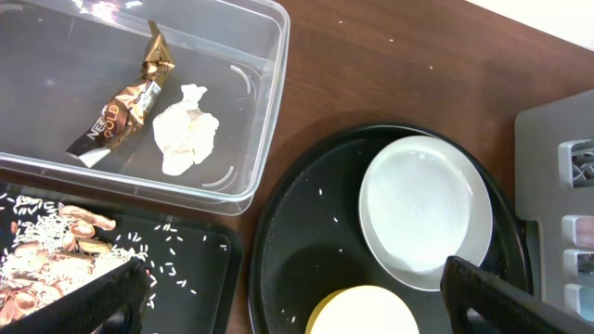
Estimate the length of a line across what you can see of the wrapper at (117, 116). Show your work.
Actual span ≈ 14.1 cm
Opposite edges: (86, 165), (166, 42)
Apparent span = √((166 − 86)² + (165 − 42)²) = 147 px
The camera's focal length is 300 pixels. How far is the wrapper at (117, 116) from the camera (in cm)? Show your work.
Depth = focal length × actual span ÷ apparent span = 300 × 14.1 ÷ 147 = 28.8 cm
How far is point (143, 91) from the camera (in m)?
0.30
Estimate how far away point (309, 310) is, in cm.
32.7
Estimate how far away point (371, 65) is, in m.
0.42
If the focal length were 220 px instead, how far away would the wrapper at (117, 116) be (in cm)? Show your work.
Depth = focal length × actual span ÷ apparent span = 220 × 14.1 ÷ 147 = 21.1 cm
